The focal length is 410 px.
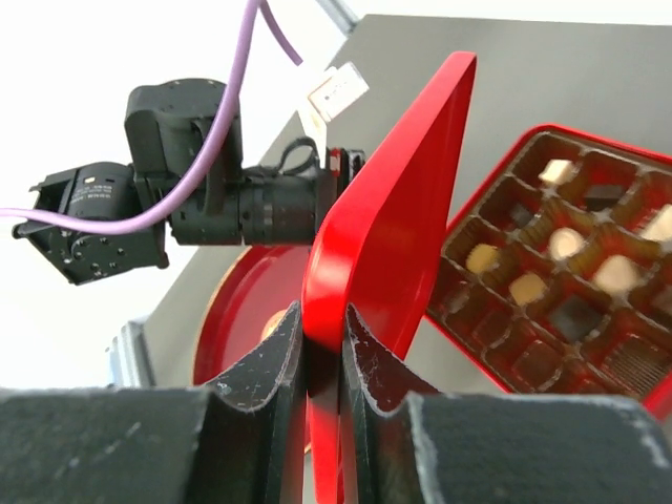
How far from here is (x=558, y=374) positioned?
0.292 metres

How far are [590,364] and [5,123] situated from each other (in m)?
0.781

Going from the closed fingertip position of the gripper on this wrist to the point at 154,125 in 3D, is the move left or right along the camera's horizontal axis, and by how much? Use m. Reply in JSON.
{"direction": "left", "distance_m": 0.107}

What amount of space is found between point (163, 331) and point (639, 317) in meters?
0.690

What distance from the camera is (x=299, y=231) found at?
1.031ft

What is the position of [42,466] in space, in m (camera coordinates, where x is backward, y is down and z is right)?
(-0.030, 0.016, -0.022)

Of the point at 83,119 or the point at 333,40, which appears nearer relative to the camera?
the point at 83,119

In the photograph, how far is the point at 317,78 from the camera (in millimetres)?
288

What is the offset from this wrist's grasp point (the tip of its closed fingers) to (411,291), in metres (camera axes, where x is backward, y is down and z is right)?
(-0.115, 0.003, 0.052)

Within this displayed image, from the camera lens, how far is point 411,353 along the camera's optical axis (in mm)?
390

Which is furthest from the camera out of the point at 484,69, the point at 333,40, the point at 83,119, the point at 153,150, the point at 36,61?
the point at 333,40

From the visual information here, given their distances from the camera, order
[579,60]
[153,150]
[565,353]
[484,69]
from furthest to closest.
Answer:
[484,69], [579,60], [565,353], [153,150]

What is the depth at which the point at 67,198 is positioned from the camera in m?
0.278

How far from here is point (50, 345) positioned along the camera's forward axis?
2.590 ft

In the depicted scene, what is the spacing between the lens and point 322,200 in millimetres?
298

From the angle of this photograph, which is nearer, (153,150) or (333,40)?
(153,150)

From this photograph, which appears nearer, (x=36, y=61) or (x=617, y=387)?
(x=617, y=387)

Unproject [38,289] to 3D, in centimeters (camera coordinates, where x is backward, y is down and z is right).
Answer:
(-73.1, 6.1, -53.5)

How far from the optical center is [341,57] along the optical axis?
0.713m

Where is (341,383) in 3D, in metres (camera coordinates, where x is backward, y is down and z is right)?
(-0.117, 0.037, 0.002)

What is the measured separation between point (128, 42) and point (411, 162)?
0.668 meters

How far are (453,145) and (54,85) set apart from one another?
64.1cm

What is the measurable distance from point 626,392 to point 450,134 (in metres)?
0.205

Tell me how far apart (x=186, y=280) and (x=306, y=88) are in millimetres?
550

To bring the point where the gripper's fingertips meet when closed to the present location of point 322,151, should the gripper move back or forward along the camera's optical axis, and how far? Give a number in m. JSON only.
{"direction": "forward", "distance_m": 0.145}

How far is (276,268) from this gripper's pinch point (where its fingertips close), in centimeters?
43.6

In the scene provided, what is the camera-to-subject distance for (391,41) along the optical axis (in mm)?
632
